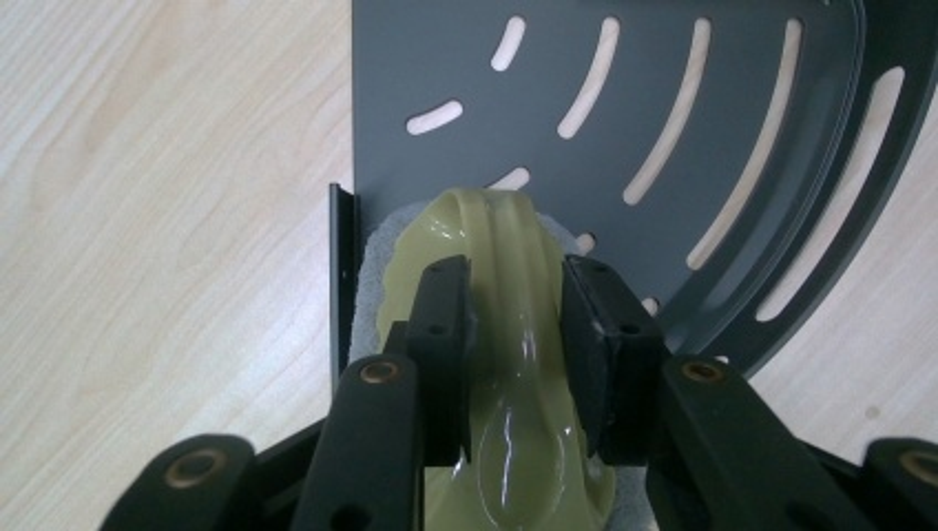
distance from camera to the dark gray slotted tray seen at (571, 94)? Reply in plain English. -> The dark gray slotted tray seen at (571, 94) is at a depth of 20.9 cm.
